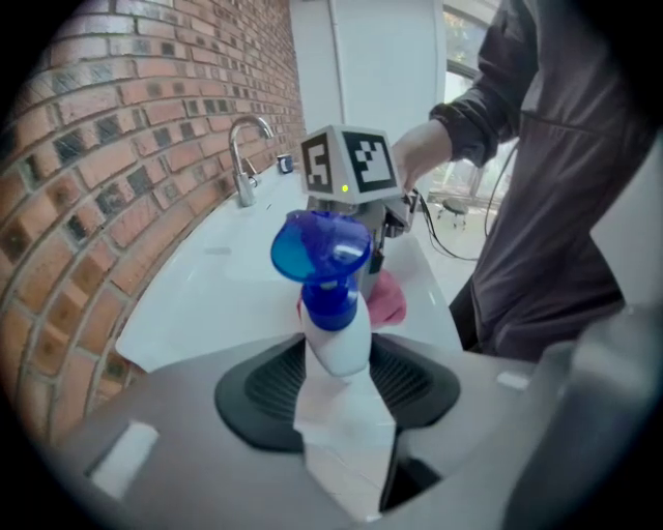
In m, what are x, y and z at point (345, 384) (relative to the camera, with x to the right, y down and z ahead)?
(0.014, 0.140, 0.151)

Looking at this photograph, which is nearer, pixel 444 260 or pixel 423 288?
pixel 423 288

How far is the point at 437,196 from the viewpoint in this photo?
2.086 m

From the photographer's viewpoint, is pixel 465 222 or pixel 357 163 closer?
pixel 357 163

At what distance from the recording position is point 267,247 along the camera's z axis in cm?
32.6

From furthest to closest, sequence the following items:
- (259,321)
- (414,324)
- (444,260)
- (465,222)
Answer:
(465,222) > (444,260) > (259,321) > (414,324)

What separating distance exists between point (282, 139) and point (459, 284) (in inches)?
71.15

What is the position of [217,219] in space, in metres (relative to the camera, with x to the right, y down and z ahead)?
(-0.324, -0.118, 0.371)

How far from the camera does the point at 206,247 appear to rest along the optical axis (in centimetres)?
32.3

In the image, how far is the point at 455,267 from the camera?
1.313 m

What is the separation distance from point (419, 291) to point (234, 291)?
0.301 m

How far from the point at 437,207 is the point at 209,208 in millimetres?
2665

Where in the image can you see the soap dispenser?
[334, 329]

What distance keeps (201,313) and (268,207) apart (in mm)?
360

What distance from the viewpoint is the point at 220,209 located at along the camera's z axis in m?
0.394

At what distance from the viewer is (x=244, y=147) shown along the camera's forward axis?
19.22 inches

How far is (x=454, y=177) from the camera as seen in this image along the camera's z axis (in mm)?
1985

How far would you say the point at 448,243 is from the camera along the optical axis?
59.79 inches
